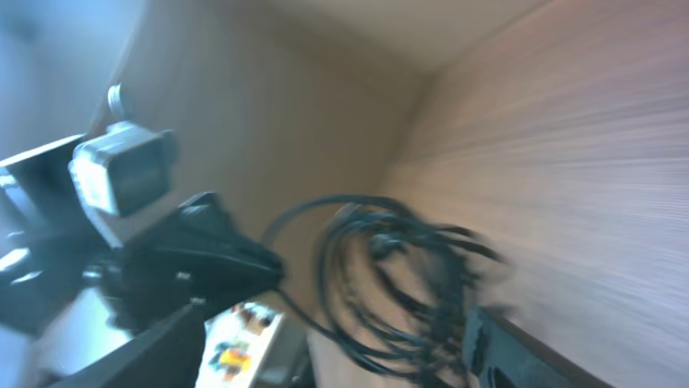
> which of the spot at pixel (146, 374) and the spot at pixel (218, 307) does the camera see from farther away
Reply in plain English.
It's the spot at pixel (218, 307).
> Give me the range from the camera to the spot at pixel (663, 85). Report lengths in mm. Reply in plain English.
Around 300 millimeters.
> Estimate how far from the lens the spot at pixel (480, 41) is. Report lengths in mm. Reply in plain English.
It's about 715 millimeters away.
